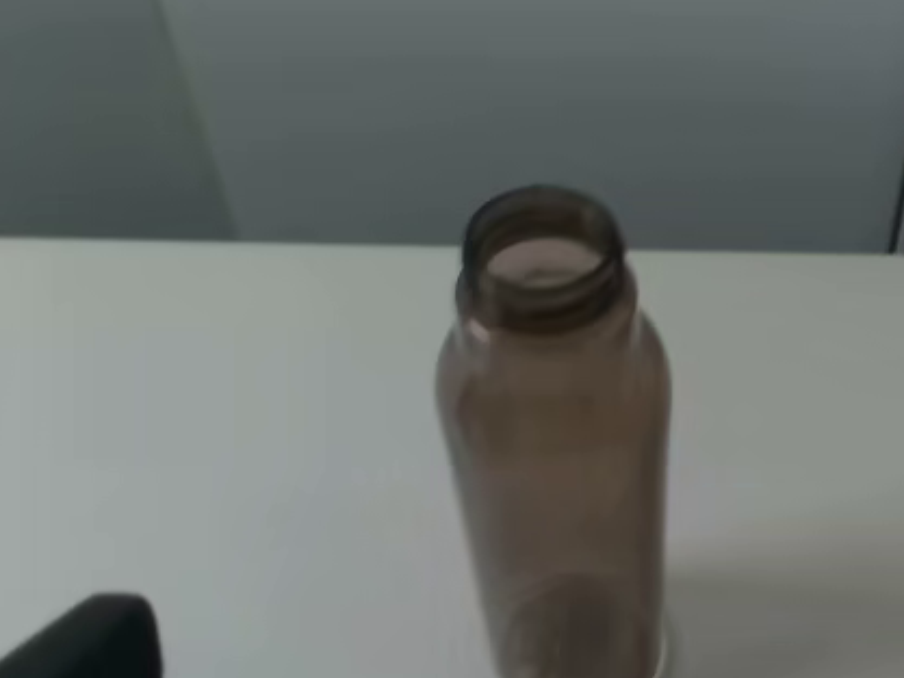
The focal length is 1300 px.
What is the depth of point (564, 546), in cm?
36.9
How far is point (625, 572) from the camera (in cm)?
38.9
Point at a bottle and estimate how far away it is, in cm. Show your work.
Location: (558, 466)
Endpoints: (449, 453), (666, 453)
Apparent size = 666 - 449 = 217 px
Physical size ≈ 5.9 cm
Depth = focal length * physical size / apparent size = 1300 * 5.9 / 217 = 35.3 cm
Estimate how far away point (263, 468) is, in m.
0.53
